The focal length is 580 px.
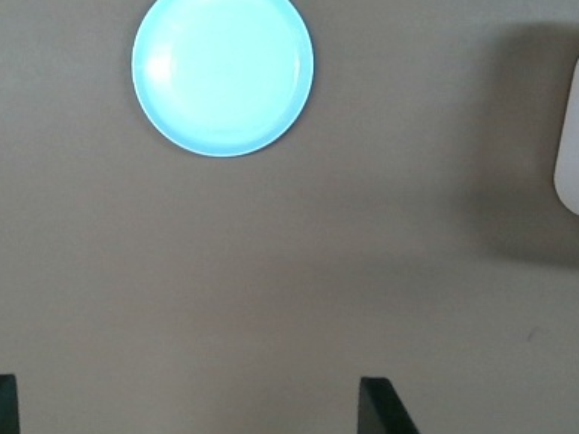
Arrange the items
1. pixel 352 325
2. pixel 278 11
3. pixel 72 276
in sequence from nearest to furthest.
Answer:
pixel 278 11
pixel 72 276
pixel 352 325

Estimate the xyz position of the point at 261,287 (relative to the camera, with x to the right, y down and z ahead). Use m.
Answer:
(-0.032, 0.077, 0.644)

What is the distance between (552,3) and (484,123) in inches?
5.50

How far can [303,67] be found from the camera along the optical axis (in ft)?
1.944

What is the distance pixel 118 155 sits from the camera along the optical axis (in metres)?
0.602

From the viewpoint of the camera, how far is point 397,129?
24.77 inches

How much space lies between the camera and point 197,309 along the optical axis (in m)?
0.641

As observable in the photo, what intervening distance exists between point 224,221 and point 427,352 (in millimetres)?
273

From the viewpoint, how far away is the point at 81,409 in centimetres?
64.7

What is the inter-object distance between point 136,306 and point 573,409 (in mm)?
513

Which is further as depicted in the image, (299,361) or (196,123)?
(299,361)

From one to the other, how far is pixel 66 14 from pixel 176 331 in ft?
1.190

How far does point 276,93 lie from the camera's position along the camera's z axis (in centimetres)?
60.2

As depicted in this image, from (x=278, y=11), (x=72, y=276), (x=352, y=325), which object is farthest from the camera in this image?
(x=352, y=325)

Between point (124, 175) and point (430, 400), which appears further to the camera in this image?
point (430, 400)

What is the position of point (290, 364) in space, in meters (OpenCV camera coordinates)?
(-0.001, 0.166, 0.663)

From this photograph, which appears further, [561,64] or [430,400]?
[430,400]

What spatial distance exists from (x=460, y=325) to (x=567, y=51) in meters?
0.316

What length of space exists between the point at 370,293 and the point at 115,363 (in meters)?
0.296

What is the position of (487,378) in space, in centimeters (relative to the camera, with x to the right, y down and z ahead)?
(22.2, 18.2, 69.0)

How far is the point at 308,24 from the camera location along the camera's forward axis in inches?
23.61

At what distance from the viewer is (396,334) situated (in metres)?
0.669

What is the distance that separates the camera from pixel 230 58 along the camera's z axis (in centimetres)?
59.3
